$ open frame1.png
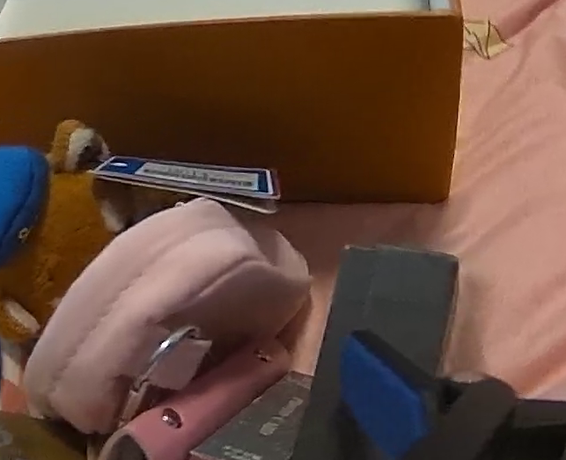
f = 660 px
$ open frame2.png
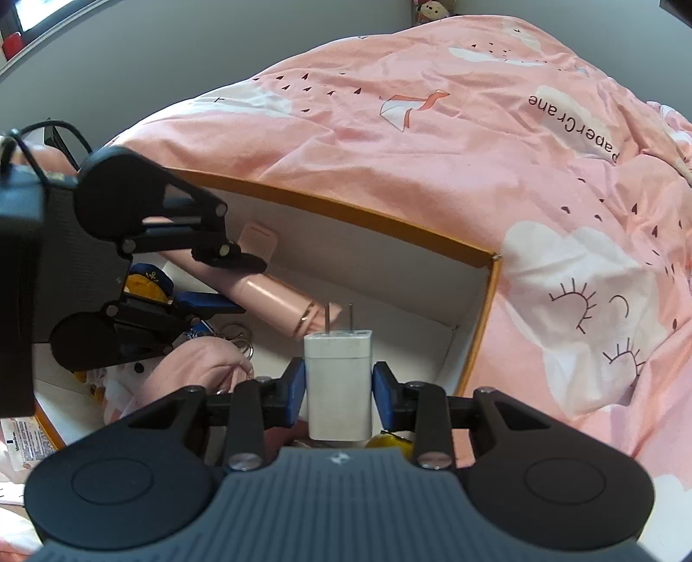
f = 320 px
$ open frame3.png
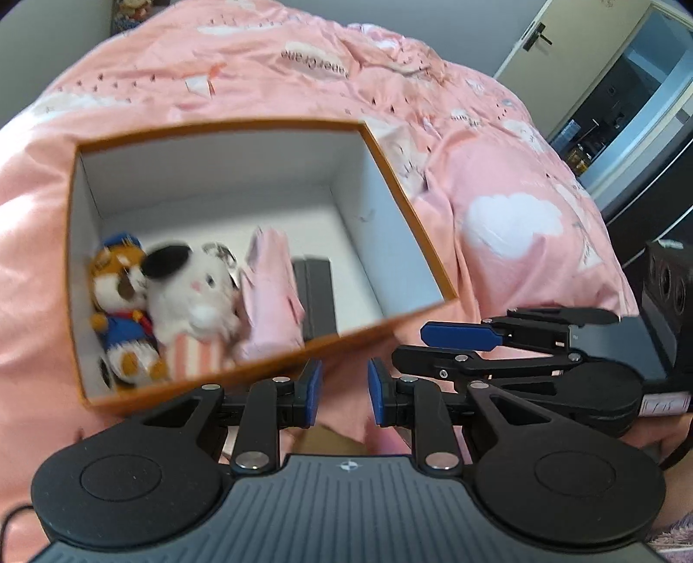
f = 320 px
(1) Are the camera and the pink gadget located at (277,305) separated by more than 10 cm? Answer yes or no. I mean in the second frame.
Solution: yes
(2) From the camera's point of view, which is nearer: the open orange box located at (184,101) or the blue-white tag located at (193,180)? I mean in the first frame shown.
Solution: the blue-white tag
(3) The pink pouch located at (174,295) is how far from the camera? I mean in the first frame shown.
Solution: around 18.5 cm
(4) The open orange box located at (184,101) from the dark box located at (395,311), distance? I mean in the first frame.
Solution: around 12.1 cm
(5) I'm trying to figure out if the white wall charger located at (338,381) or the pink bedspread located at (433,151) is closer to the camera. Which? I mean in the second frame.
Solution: the white wall charger
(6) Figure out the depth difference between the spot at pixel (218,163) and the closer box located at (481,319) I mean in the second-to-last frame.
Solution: around 16.3 cm
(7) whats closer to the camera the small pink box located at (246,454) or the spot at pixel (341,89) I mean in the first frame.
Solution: the small pink box located at (246,454)
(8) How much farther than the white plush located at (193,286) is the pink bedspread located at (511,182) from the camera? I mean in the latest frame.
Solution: around 21.9 cm
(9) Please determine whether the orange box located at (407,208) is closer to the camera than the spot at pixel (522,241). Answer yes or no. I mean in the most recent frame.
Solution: yes
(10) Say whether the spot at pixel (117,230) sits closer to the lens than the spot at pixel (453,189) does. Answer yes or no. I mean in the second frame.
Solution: yes
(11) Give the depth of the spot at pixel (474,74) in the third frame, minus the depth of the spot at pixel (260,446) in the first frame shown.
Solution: 93.7 cm
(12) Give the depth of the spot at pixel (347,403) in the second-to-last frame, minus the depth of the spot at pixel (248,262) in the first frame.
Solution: -7.5 cm
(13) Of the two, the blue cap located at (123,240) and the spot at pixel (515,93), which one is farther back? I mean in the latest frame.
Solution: the spot at pixel (515,93)
